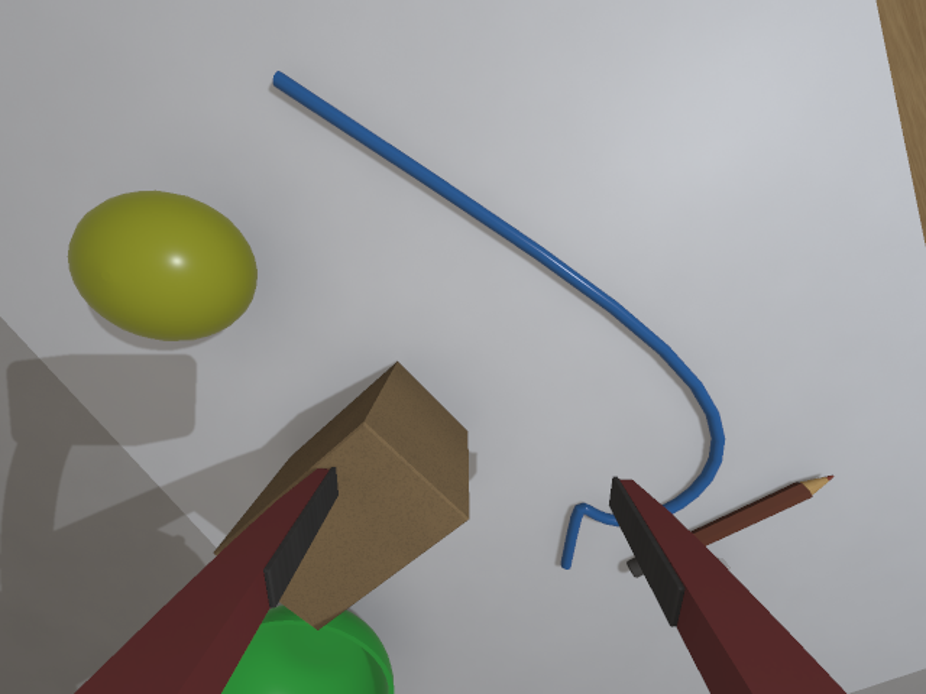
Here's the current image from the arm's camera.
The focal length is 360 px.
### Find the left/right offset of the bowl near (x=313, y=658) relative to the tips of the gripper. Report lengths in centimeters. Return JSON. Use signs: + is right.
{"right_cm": -10.3}

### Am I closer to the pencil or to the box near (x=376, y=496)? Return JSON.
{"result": "box"}

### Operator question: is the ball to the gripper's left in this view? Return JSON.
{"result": true}

